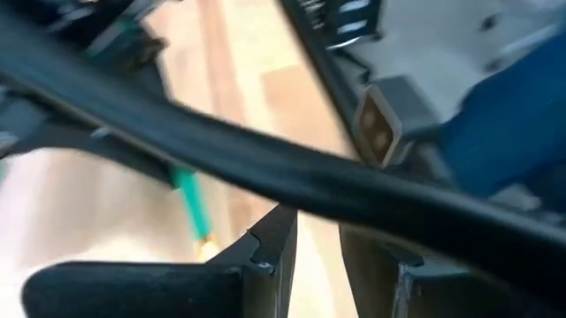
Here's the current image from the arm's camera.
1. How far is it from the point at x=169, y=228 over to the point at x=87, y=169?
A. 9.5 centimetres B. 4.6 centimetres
A. 9.5 centimetres
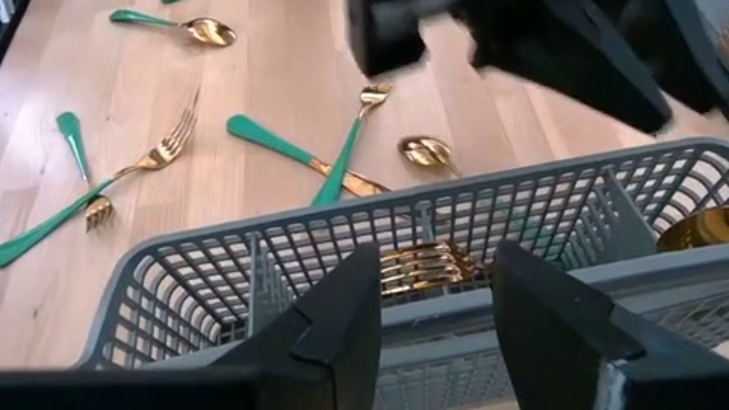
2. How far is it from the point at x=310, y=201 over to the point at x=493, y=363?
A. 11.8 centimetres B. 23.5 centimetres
B. 23.5 centimetres
